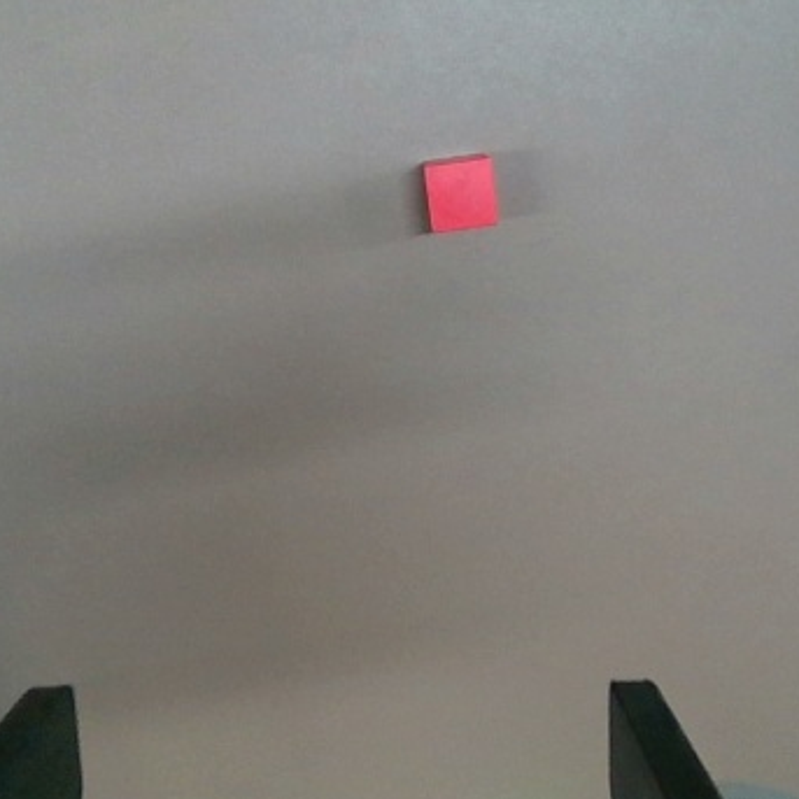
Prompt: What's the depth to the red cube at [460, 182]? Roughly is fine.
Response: Somewhere near 47cm.

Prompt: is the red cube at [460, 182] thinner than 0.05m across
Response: Yes.

